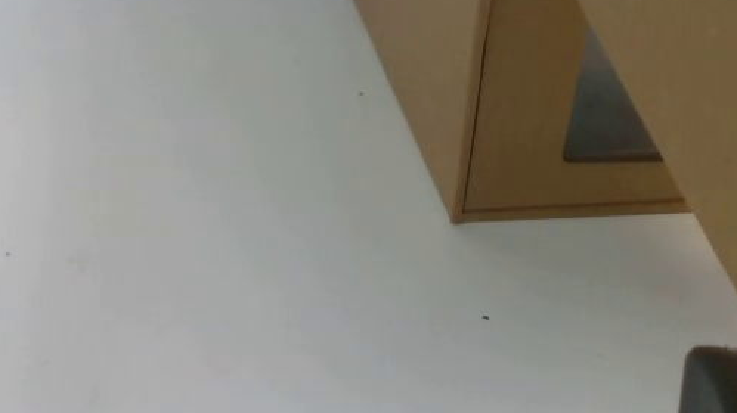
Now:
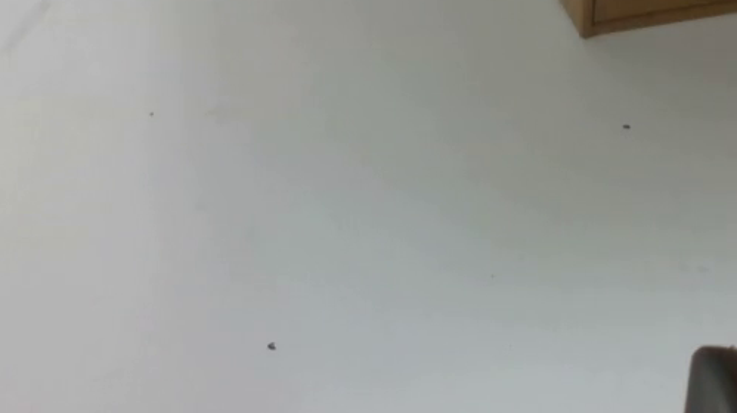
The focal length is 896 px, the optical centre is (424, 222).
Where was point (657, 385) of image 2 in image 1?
out of view
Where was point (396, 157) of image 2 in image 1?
[265, 334]
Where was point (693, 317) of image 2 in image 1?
out of view
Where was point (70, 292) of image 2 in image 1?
out of view
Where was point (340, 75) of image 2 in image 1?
[218, 243]
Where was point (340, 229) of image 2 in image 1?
[197, 407]
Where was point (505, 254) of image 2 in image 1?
out of view
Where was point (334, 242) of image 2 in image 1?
out of view
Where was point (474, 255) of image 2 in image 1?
out of view
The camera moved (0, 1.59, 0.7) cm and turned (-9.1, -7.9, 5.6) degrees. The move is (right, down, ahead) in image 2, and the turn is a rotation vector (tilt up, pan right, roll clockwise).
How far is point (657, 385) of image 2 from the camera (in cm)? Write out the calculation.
In image 1: out of view, so can't triangulate
Depth: about 25.0 cm
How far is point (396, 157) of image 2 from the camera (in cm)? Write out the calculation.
In image 1: (265, 334)
Lens distortion: small
Without the rotation = (265, 334) rotated by (9.1, 7.9, -5.6) degrees = (395, 199)
Shift in y = 199 - 157 = 42 px
Pixels from centre = 199 - 222 = -23 px
Depth = (focal length * move down - pixels from centre * move ahead) / shift = (896 * 1.59 - (-23) * 0.7) / 42 = (1424.64 - (-16.1)) / 42 = 1440.74 / 42 = 34.3 cm
